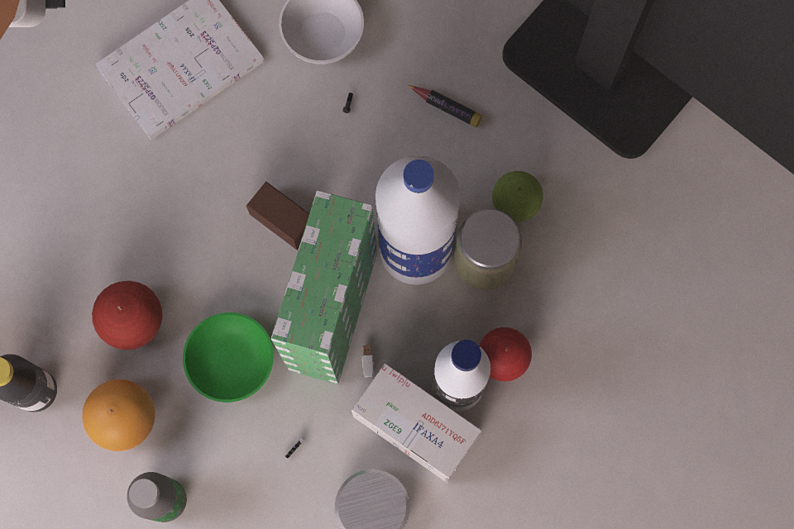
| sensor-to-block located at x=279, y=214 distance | 1.59 m. |
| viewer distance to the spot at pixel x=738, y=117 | 1.53 m. |
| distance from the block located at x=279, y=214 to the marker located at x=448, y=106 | 0.25 m. |
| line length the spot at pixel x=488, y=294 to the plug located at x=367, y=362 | 0.17 m. |
